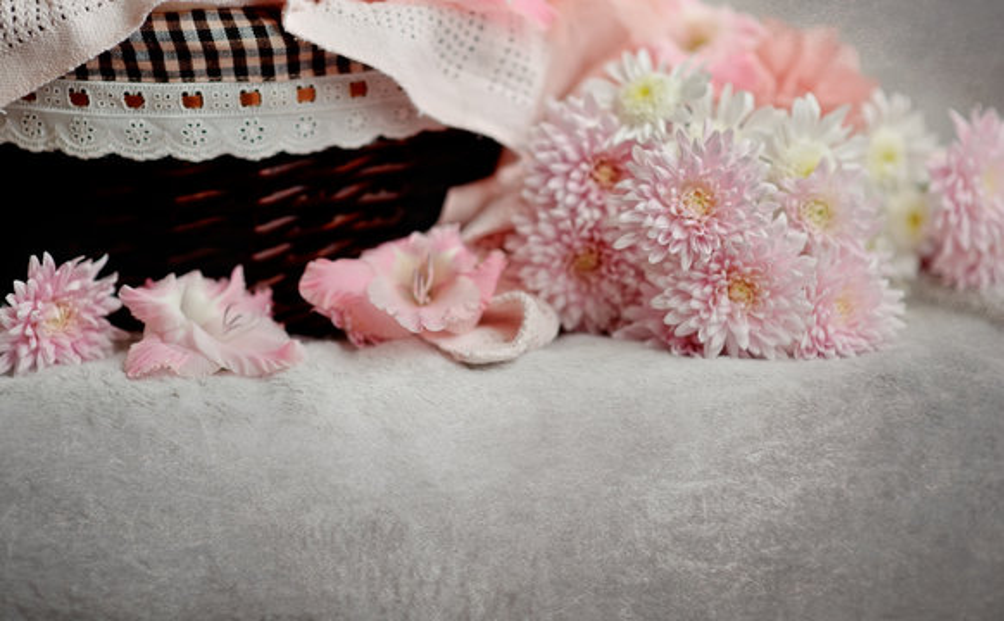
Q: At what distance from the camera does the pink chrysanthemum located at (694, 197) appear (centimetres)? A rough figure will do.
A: I'd say 68 cm.
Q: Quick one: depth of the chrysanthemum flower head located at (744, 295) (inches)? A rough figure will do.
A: The depth is 27 in.
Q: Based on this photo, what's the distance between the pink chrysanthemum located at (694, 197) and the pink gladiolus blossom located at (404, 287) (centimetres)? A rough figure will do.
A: 14 cm
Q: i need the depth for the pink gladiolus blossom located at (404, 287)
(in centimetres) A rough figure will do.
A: It's 72 cm away.
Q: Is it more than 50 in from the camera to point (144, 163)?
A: No.
